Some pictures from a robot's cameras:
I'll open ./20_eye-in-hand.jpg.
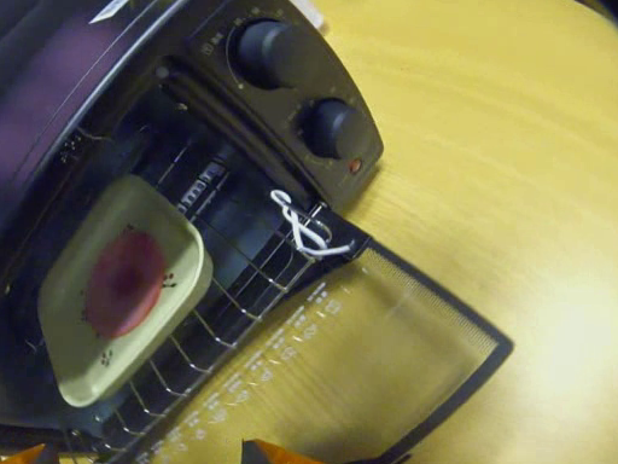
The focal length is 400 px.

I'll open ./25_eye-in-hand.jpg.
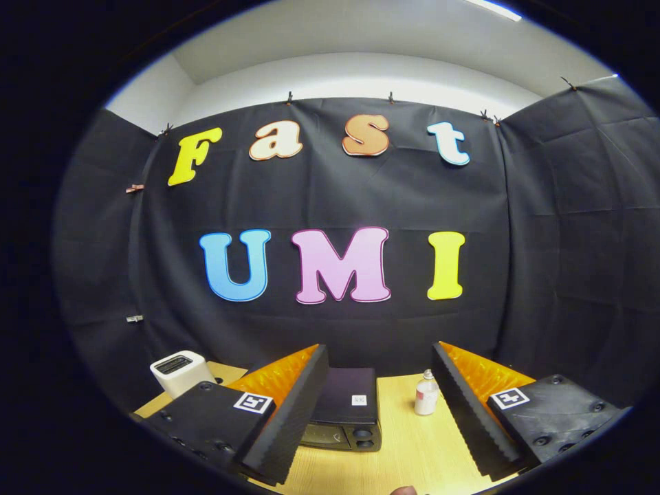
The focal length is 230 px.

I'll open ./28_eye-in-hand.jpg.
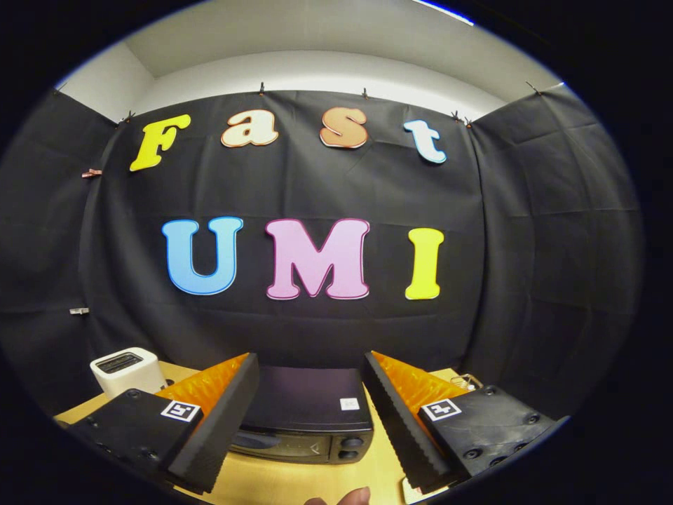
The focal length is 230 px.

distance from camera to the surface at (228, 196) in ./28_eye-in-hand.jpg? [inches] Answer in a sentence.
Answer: The surface at (228, 196) in ./28_eye-in-hand.jpg lies at roughly 29.4 inches from the camera.
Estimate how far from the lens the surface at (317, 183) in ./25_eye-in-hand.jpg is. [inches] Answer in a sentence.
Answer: Relative to the camera, the surface at (317, 183) in ./25_eye-in-hand.jpg sits at a depth of 34.6 inches.
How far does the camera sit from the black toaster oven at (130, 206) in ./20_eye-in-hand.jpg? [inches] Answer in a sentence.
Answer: Measured from the camera, the black toaster oven at (130, 206) in ./20_eye-in-hand.jpg is 10.2 inches away.
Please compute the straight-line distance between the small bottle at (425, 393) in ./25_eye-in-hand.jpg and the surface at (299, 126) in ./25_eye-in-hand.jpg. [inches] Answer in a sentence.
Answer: The actual distance between the small bottle at (425, 393) in ./25_eye-in-hand.jpg and the surface at (299, 126) in ./25_eye-in-hand.jpg is close to 48.9 inches.
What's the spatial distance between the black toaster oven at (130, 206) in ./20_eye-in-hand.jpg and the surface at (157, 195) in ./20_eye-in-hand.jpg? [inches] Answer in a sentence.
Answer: The Euclidean distance from the black toaster oven at (130, 206) in ./20_eye-in-hand.jpg to the surface at (157, 195) in ./20_eye-in-hand.jpg measures 1.0 inches.
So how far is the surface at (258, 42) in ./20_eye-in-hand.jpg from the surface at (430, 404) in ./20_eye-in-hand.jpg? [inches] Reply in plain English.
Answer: Straight-line distance, the surface at (258, 42) in ./20_eye-in-hand.jpg to the surface at (430, 404) in ./20_eye-in-hand.jpg: 9.0 inches.
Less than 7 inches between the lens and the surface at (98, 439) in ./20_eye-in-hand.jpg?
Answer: No.
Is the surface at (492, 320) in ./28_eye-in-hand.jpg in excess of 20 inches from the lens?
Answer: Yes.
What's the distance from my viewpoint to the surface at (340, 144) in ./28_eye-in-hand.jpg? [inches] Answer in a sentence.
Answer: Measured from the camera, the surface at (340, 144) in ./28_eye-in-hand.jpg is 32.9 inches away.
